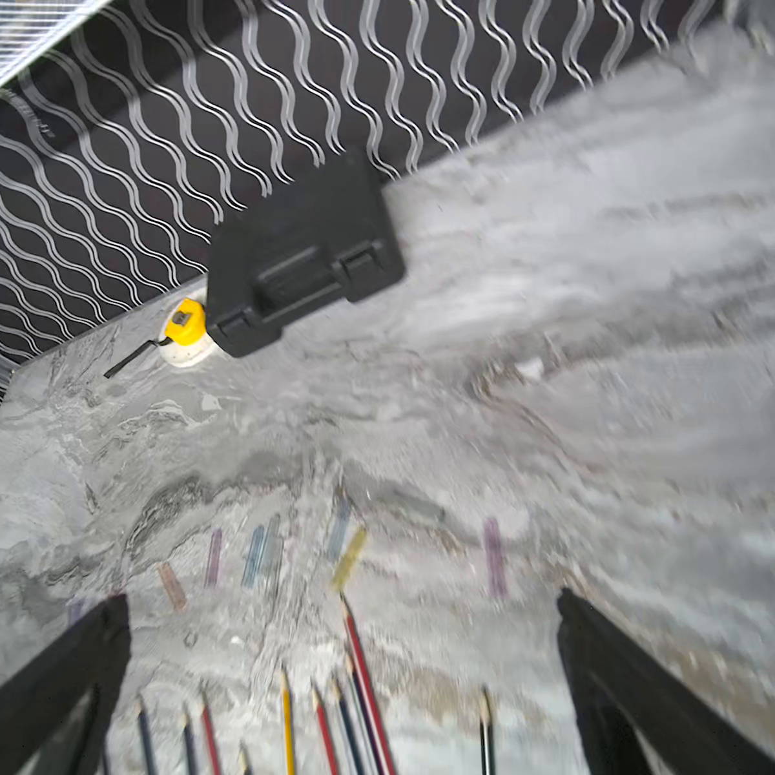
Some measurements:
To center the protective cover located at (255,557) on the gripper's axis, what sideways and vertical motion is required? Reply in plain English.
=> The gripper should go 3.5 inches to the left and 9.1 inches down.
